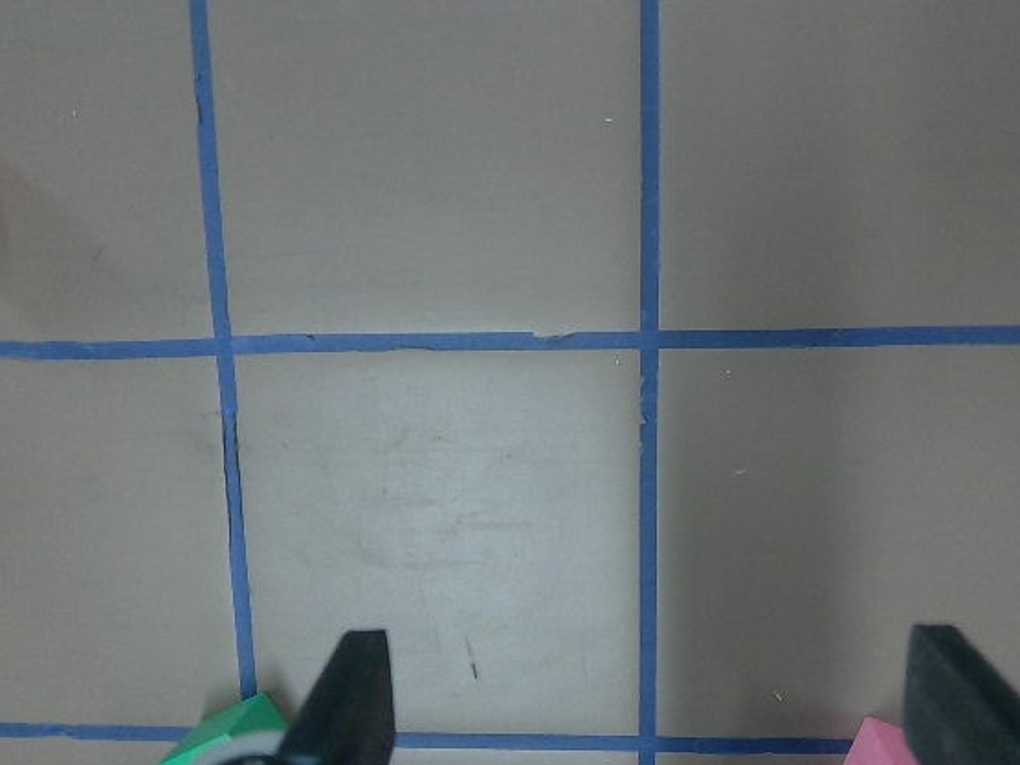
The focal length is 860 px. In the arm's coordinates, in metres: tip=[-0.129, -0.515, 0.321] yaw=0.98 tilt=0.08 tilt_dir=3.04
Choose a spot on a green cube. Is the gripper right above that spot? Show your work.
Green cube: at (222, 734)
Spot straight below the gripper: (641, 427)
Gap right in the picture ≈ -0.235 m
Gap up in the picture ≈ -0.167 m
Picture right, in the arm's axes = (cos(yaw), sin(yaw)) = (cos(0.98), sin(0.98)) = (0.557, 0.830)
Picture up, in the arm's axes = (-sin(yaw), cos(yaw)) = (-0.830, 0.557)
Move = gap right · picture right + gap up · picture up = -0.235 · (0.557, 0.830) + (-0.167) · (-0.830, 0.557) = (0.008, -0.288) m
Target = tip + move = (-0.129, -0.515) + (0.008, -0.288) = (-0.121, -0.803) m
Length of the move = √(0.008² + (-0.288)²) = 0.288 m
Lined up (within 0.02 m)? 0.288 ≥ 0.02, so no
